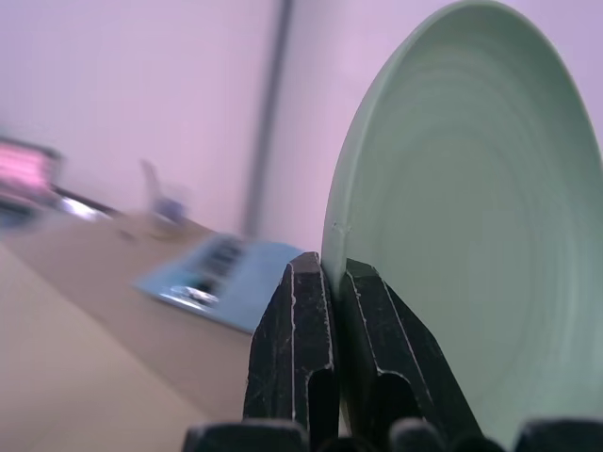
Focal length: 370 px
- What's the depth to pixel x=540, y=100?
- 16.2cm
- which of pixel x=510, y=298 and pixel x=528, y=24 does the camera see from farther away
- pixel x=510, y=298
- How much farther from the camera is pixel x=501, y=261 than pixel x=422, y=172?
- 3.1cm
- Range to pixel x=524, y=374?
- 16.7cm
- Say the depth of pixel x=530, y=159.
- 17.0cm
